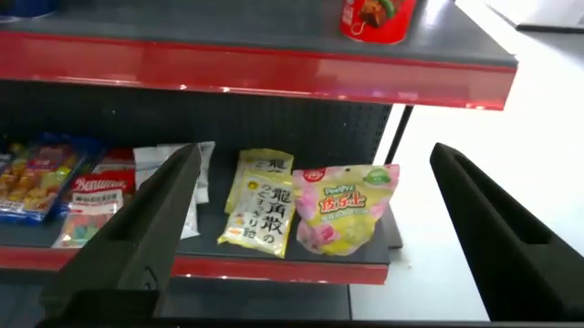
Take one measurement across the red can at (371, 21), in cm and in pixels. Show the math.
Physical size ≈ 6.1 cm
Endpoints: (340, 21), (409, 21)
Size in the image = 409 - 340 = 69 px
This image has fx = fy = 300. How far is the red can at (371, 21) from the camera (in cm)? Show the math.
Depth = focal length · physical size / size in the image = 300 · 6.1 / 69 = 26.5 cm
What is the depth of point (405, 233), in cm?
129.5
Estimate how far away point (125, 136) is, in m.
0.737
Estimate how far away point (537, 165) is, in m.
1.660
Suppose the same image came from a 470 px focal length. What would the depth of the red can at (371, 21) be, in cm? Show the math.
Depth = focal length · physical size / size in the image = 470 · 6.1 / 69 = 41.6 cm
